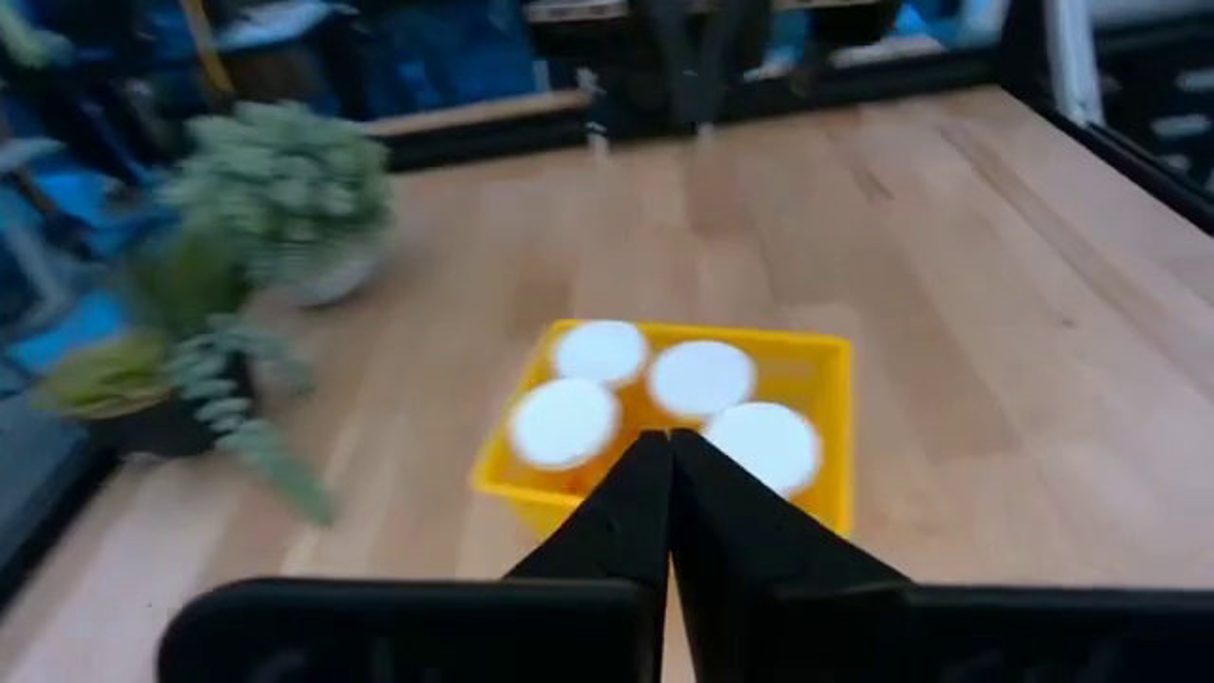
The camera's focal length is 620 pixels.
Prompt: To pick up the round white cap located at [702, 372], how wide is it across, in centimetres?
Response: 4.5 cm

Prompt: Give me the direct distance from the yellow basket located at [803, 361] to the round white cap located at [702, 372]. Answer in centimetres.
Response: 5.9 cm

